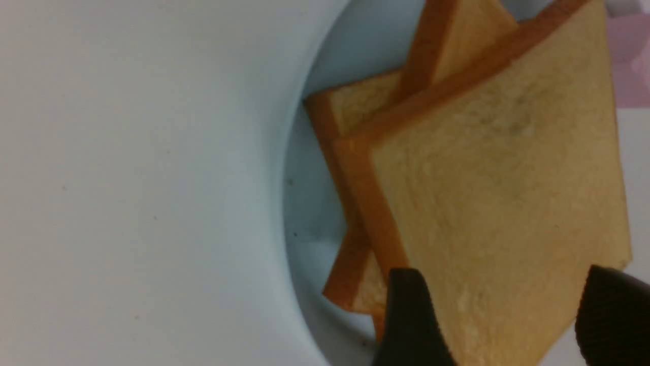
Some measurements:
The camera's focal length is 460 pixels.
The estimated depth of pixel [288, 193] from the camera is 7 in.
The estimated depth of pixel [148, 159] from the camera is 6 in.
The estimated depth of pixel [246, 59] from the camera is 6 in.
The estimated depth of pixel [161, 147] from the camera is 6 in.
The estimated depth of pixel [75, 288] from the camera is 5 in.
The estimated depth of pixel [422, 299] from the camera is 4 in.
